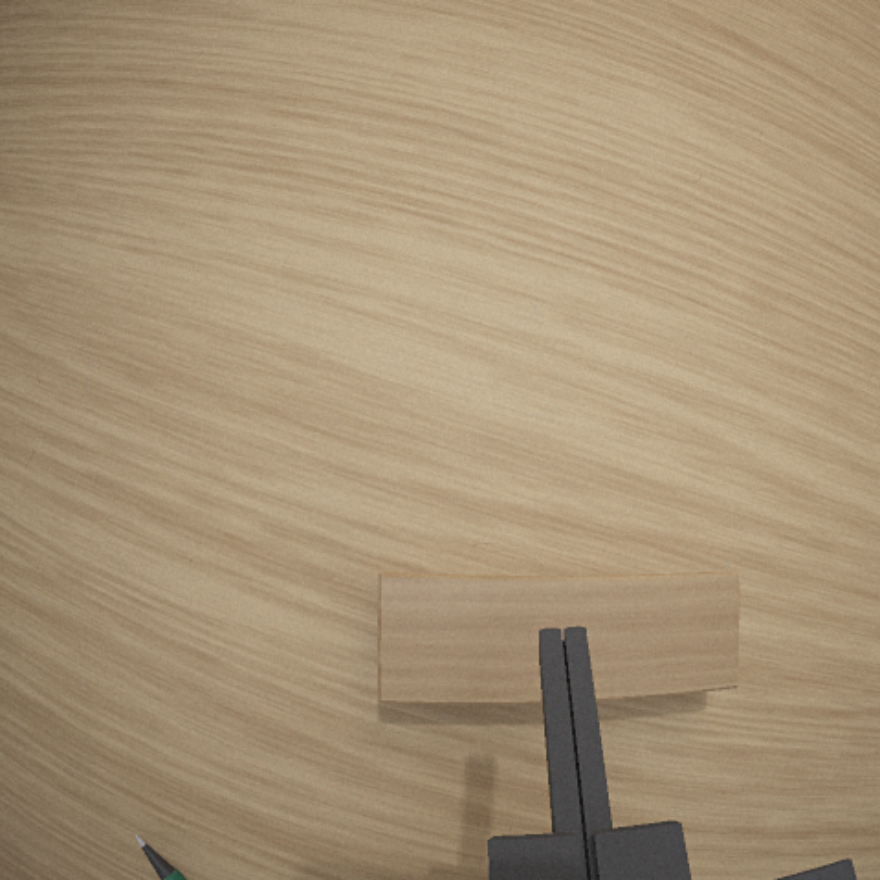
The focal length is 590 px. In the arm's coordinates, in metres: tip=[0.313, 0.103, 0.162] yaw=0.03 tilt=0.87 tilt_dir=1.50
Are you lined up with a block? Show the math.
Block: pixel (506, 615)
Spot straight below the gripper: (513, 608)
Gap right in the image: about -0.002 m
Gap up in the image: about -0.003 m
Image right, in the arm's axes = (cos(yaw), sin(yaw)) = (cos(0.03), sin(0.03)) = (1.000, 0.030)
Image up, in the arm's axes = (-sin(yaw), cos(yaw)) = (-0.030, 1.000)
Move = gap right * image right + gap up * image up = -0.002 * (1.000, 0.030) + (-0.003) * (-0.030, 1.000) = (-0.002, -0.003) m
Goal = tip + move = (0.313, 0.103) + (-0.002, -0.003) = (0.311, 0.100) m
Distance to move = sqrt((-0.002)^2 + (-0.003)^2) = 0.004 m
Lined up (within 0.02 m)? 0.004 < 0.02, so yes
